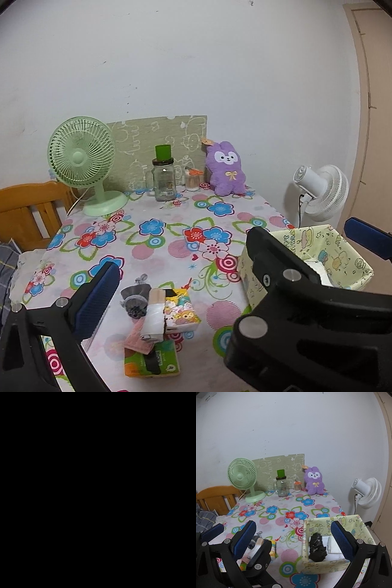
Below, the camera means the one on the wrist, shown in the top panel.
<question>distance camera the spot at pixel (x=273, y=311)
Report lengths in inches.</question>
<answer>1.8 in.</answer>
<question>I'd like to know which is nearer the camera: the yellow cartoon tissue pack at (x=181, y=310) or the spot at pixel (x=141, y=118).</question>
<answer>The yellow cartoon tissue pack at (x=181, y=310).</answer>
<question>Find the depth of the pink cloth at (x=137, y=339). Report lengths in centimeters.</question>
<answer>18.9 cm.</answer>
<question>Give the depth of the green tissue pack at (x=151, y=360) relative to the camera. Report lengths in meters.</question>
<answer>It's about 0.163 m away.</answer>
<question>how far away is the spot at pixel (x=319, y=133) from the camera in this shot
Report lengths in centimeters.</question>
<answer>82.3 cm or so.</answer>
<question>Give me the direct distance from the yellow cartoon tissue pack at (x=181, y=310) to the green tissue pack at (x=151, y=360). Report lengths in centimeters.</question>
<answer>Roughly 9.2 cm.</answer>
